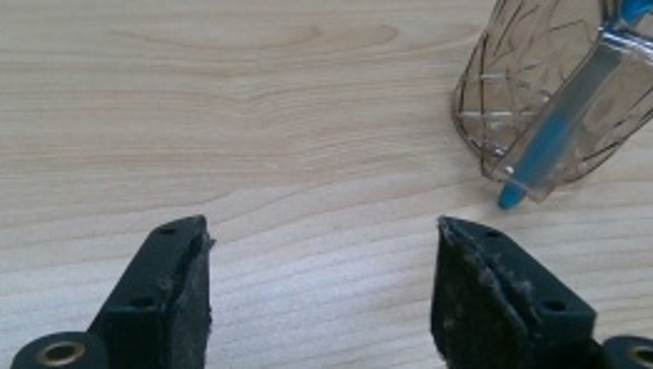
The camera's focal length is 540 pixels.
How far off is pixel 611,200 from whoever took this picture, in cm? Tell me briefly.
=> 24.6 cm, roughly.
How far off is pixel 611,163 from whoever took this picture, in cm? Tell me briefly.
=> 26.3 cm, roughly.
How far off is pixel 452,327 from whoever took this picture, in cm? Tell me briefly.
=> 9.6 cm, roughly.
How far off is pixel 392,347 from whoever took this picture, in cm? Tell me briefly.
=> 17.5 cm, roughly.
